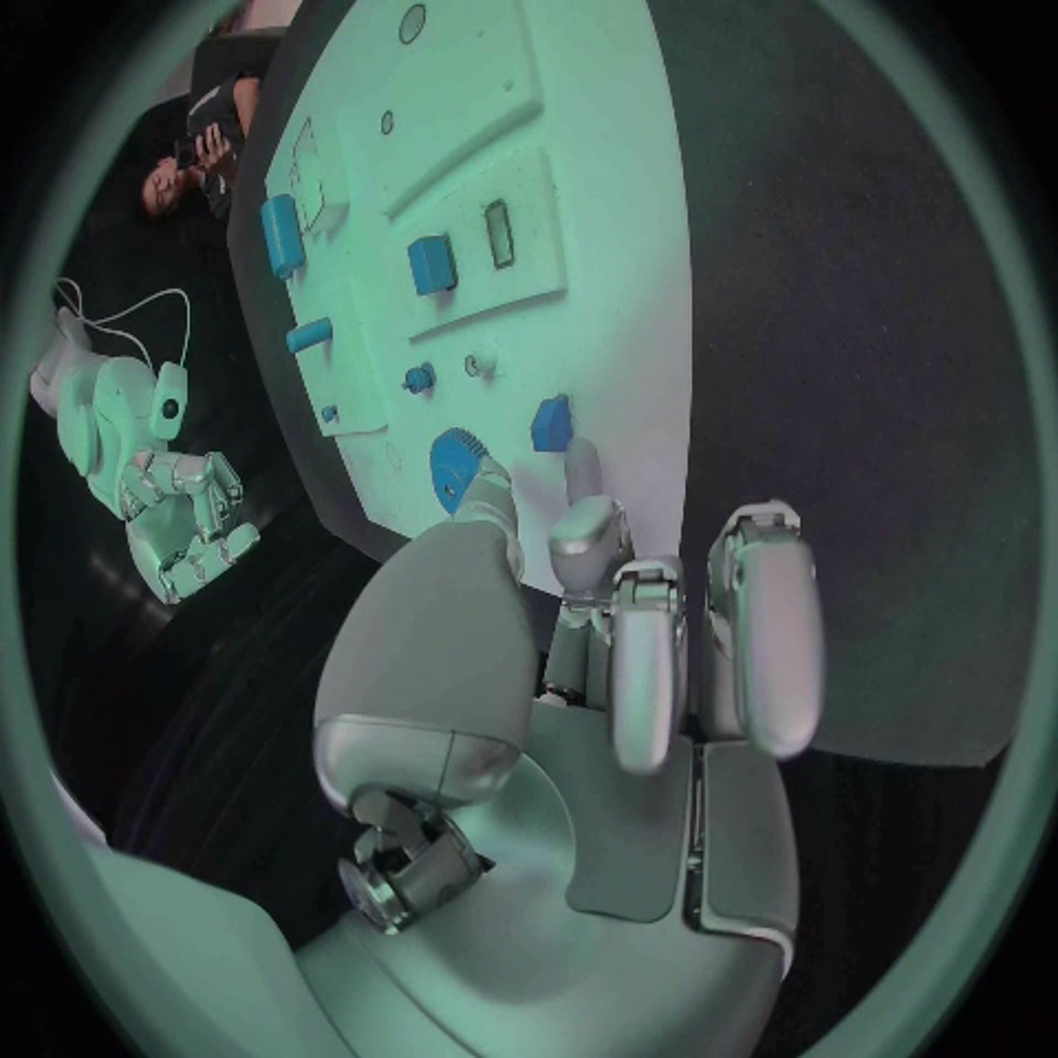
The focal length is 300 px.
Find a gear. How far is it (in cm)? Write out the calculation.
Position in the image: (457, 466)
Edge pixels: (437, 492), (469, 432)
Apparent size = sqrt((469 - 437)^2 + (492 - 432)^2) = 68 px
Physical size ≈ 4.2 cm
Depth = focal length * physical size / apparent size = 300 * 4.2 / 68 = 18.5 cm
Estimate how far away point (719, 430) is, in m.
0.110
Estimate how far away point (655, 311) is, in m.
0.101
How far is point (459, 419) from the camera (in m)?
0.188
